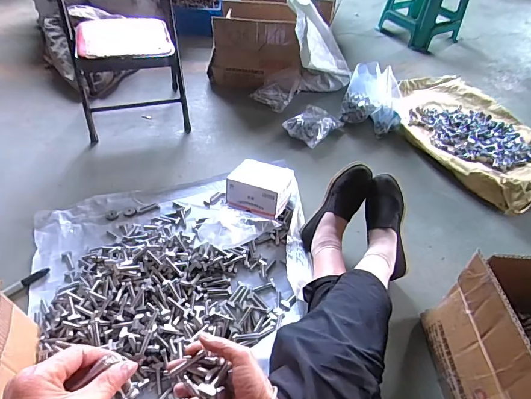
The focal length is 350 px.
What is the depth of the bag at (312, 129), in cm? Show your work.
Endpoints: (292, 137), (326, 111)
Real span ≈ 15.1 cm
Apparent span = √((326 − 292)² + (137 − 111)²) = 43 px
Depth = focal length × real span / apparent span = 350 × 15.1 / 43 = 122.9 cm
